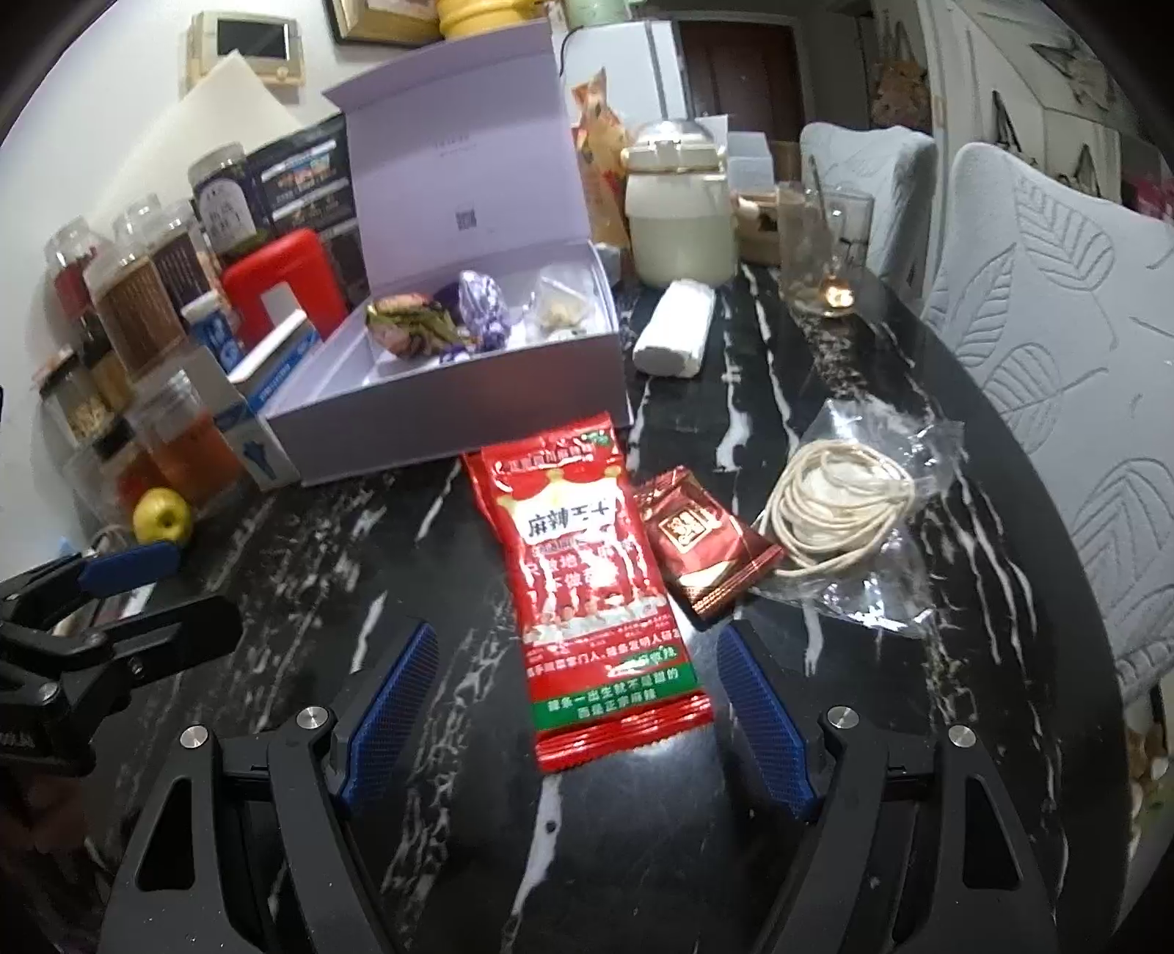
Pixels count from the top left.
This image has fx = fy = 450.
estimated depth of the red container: 28.2 cm.
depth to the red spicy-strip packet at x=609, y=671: 13.9 cm.
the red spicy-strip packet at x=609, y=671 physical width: 5.2 cm.
